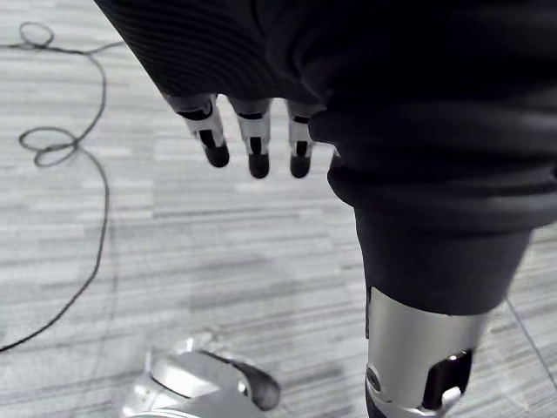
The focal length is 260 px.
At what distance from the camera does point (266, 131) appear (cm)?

I'd say 16.2 cm.

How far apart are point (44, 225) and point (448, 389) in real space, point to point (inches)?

I get 31.6 in.

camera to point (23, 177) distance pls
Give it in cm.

Somewhere near 65.4 cm.

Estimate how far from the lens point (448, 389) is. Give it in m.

Approximately 0.071 m.

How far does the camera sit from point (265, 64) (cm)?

I'd estimate 7.5 cm.

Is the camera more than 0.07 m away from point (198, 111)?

yes

